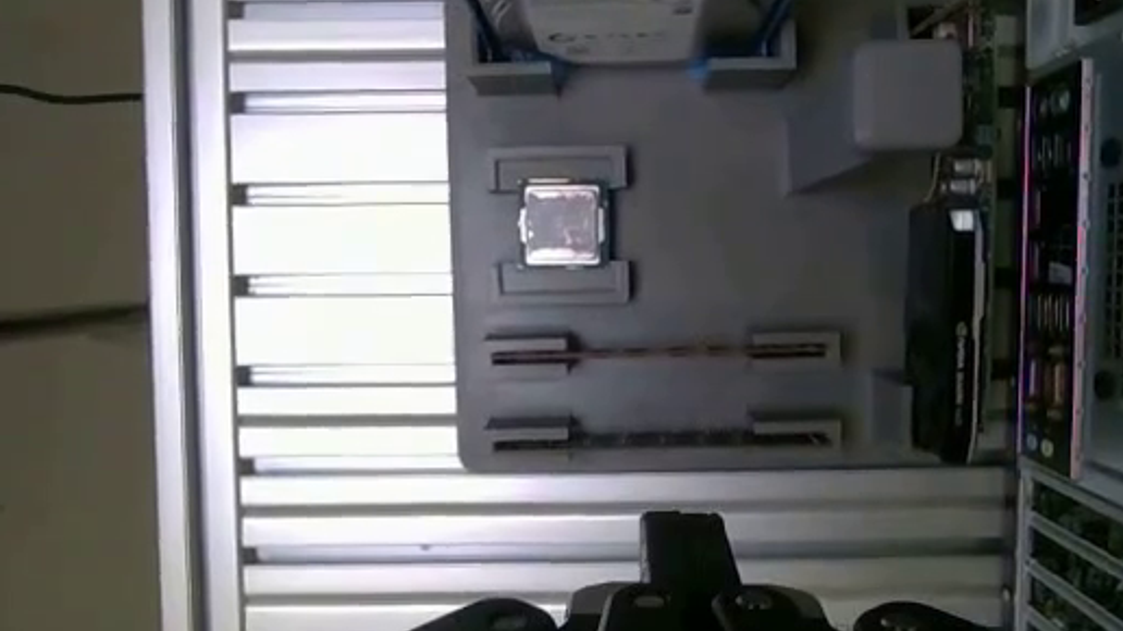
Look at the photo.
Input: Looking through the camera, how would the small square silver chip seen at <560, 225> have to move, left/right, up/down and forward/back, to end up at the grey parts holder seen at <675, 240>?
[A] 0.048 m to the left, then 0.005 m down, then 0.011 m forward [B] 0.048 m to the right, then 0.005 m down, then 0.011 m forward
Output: [B]
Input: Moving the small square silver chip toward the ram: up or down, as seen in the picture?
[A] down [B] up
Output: [A]
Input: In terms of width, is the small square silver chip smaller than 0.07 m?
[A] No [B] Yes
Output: [B]
